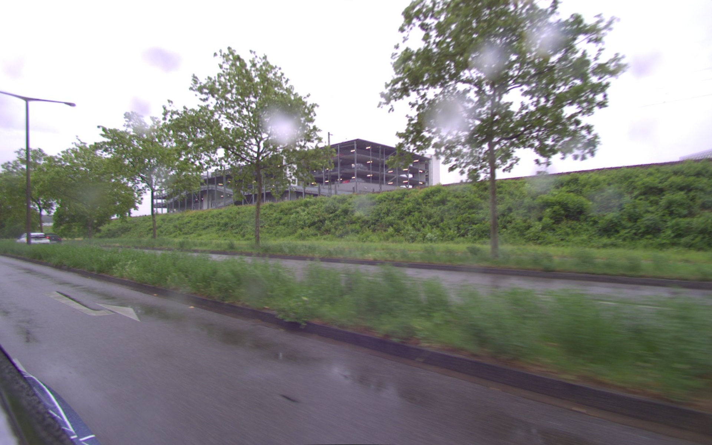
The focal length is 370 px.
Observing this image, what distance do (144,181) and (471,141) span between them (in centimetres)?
2895

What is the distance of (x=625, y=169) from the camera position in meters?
26.1

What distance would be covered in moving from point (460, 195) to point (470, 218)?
14.3ft

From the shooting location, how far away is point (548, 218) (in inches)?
964

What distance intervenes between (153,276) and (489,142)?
11.6 metres

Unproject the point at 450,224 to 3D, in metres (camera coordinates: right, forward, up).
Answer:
(8.21, 30.29, -0.27)

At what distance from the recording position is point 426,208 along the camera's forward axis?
111 feet

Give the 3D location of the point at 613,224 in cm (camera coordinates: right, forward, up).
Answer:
(1538, 2165, -17)

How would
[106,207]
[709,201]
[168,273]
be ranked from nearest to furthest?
[168,273] < [709,201] < [106,207]

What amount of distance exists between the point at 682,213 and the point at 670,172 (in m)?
5.25

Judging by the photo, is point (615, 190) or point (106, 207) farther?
point (106, 207)

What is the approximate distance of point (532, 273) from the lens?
10.8 meters

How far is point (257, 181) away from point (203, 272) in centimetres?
1588

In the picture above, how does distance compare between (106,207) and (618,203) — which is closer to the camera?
(618,203)

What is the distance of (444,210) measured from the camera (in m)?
31.8

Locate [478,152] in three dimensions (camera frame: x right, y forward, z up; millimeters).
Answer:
(5488, 15827, 2862)

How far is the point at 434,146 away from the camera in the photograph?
681 inches

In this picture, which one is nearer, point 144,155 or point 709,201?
point 709,201

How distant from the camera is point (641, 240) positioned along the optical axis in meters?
20.5

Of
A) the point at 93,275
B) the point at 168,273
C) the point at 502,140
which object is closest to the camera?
the point at 168,273

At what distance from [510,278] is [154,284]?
9.79 meters

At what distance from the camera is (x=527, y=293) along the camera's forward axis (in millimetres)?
11521

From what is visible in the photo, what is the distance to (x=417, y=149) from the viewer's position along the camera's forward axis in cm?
1672
